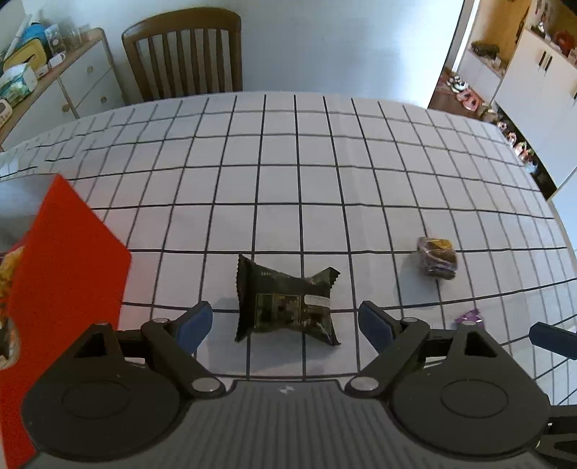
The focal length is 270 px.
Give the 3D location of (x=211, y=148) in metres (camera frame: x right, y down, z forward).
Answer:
(-0.077, -0.095, 0.264)

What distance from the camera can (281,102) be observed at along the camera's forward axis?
0.307m

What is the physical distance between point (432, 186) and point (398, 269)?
110 mm

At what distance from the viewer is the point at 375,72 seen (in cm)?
84.3

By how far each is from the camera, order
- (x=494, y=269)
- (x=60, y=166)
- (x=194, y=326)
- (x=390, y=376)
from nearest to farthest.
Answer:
1. (x=390, y=376)
2. (x=194, y=326)
3. (x=494, y=269)
4. (x=60, y=166)

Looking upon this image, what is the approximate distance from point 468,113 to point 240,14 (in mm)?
1966

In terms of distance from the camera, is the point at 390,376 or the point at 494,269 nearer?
the point at 390,376

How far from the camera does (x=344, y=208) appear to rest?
0.758 ft

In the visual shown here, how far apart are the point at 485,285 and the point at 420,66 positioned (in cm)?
99.4

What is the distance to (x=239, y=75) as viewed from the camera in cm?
72.5

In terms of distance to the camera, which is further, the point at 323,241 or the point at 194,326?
the point at 323,241

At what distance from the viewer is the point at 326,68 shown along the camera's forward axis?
2.744 feet

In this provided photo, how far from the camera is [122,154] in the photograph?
0.264 meters

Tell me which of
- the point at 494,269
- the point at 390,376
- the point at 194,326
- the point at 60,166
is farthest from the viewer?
the point at 60,166

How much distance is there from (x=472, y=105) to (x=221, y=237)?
2.456 metres

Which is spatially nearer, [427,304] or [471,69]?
[427,304]

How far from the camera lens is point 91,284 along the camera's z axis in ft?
0.476

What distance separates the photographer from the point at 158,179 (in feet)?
0.799

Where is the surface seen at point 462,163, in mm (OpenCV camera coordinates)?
(217, -94, 270)

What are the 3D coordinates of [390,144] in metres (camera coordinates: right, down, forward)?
(0.118, -0.108, 0.276)

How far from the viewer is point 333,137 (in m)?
0.276

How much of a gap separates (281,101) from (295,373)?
0.301 meters

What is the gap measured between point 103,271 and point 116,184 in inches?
4.98
